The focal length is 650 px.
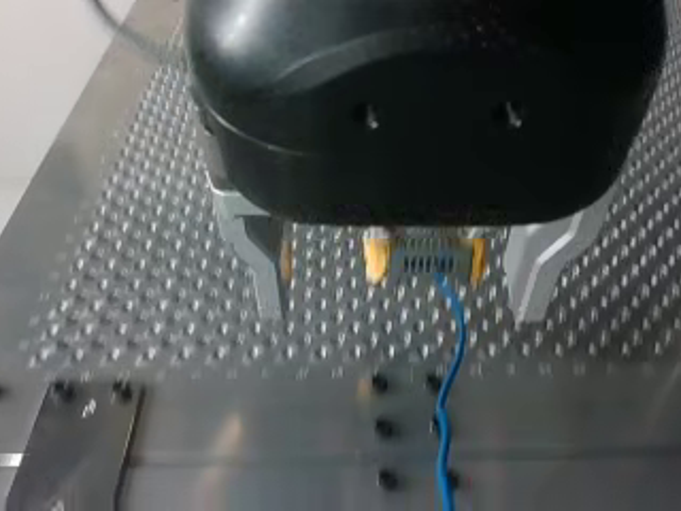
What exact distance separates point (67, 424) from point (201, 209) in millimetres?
195

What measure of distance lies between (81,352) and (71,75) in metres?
1.232

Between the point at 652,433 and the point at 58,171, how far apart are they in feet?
1.492

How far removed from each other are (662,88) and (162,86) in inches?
19.17

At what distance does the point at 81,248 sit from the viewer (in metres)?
0.448

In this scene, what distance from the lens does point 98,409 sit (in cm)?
34.2

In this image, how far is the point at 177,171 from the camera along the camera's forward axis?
0.519m

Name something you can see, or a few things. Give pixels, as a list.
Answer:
- connector (422,258)

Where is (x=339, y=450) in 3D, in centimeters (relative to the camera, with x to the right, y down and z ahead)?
(-0.1, 10.0, 32.9)

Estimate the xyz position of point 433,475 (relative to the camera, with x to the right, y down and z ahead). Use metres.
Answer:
(0.046, 0.110, 0.319)

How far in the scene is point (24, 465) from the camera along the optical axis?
0.317m

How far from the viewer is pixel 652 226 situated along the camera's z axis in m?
0.472

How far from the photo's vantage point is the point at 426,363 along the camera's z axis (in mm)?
374

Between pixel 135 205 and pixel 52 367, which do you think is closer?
pixel 52 367

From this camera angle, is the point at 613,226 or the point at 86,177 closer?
the point at 613,226

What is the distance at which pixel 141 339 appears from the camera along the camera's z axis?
0.385 metres

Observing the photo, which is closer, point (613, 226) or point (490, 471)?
point (490, 471)

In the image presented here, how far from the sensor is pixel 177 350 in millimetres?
379
